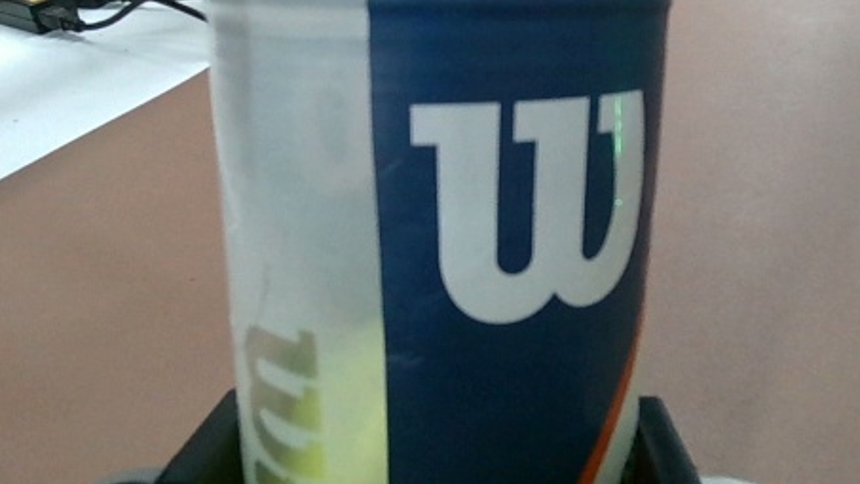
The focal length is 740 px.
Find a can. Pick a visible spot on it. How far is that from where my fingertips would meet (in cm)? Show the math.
Where the fingertips would meet: at (445, 451), depth ≈ 16.4 cm
Can: at (437, 97), depth ≈ 8.4 cm
Forward = object depth - fingertip depth = 8.4 - 16.4 = -8.0 cm
Right of the fingertips ≈ 0.4 cm
Down from the fingertips ≈ -7.1 cm
Straight-line distance = sqrt(forward^2 + right^2 + down^2) = sqrt((-8.0)^2 + 0.4^2 + (-7.1)^2) = 10.7 cm
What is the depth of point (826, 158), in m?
0.460
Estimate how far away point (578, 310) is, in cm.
9.9
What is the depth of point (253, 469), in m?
0.112
